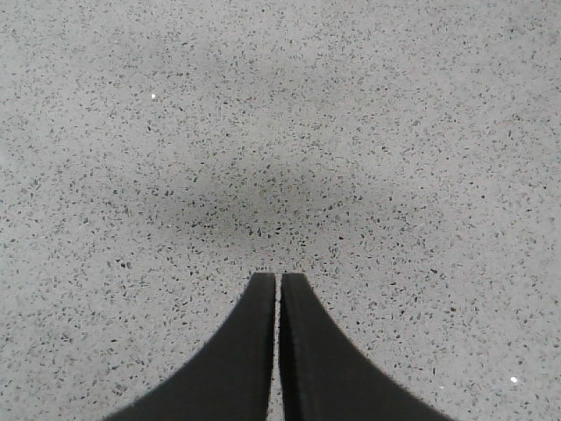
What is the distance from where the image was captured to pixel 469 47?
0.31m

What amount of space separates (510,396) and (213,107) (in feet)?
0.83

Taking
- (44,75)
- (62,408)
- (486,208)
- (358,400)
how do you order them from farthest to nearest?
(44,75)
(486,208)
(62,408)
(358,400)

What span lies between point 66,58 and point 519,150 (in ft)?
1.04

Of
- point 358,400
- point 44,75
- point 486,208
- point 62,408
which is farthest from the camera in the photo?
point 44,75

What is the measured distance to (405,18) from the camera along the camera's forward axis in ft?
1.05

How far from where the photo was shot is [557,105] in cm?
29.9

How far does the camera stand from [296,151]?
28.9 centimetres

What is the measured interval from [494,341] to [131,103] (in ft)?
0.90

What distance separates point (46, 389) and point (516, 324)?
27.4cm

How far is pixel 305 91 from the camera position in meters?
0.30

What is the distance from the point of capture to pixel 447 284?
0.26 meters

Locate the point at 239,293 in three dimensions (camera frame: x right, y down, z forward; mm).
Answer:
(-23, 56, 261)

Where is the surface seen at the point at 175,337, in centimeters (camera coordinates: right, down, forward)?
(-6.0, 8.0, 25.4)

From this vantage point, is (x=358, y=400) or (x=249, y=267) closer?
(x=358, y=400)

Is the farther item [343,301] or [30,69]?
[30,69]

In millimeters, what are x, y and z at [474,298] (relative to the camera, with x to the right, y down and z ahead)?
(118, 59, 260)

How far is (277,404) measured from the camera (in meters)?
0.24

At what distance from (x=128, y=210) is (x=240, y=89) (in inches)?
4.40

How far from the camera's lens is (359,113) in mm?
297

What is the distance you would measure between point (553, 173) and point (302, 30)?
19.6cm

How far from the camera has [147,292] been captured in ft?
0.86

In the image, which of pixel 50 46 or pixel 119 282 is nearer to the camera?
pixel 119 282
